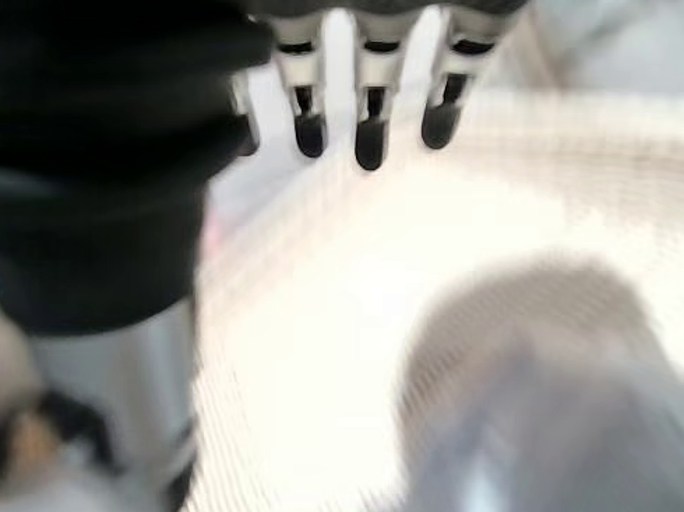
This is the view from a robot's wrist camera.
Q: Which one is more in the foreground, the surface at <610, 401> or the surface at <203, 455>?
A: the surface at <610, 401>
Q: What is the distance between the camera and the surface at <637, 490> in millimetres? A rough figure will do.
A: ~144 mm
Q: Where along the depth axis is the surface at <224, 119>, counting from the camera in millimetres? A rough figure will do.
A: ~61 mm
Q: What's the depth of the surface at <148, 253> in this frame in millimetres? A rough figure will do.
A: ~62 mm
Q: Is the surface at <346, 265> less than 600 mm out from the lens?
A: yes
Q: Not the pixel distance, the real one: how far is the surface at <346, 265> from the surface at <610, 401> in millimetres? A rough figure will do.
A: ~194 mm
